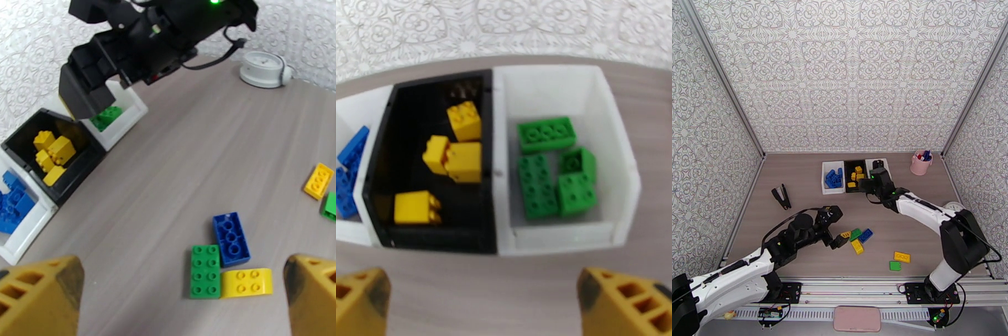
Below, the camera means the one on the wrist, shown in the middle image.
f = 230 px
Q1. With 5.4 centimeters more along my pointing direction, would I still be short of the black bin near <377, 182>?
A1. Yep.

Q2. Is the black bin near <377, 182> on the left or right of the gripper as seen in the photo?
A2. Left.

